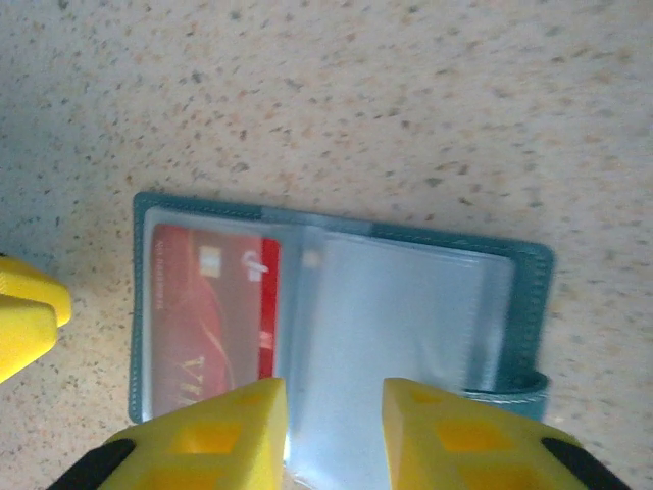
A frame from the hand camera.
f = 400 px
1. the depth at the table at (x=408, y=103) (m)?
Approximately 0.130m.
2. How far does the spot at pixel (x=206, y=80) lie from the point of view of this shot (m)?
Approximately 0.151m.
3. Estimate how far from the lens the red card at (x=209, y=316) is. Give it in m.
Approximately 0.146m.
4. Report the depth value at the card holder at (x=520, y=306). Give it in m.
Approximately 0.126m.
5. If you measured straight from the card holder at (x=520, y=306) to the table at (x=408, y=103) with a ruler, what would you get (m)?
Approximately 0.075m.
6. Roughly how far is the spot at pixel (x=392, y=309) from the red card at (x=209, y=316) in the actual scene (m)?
Approximately 0.066m.
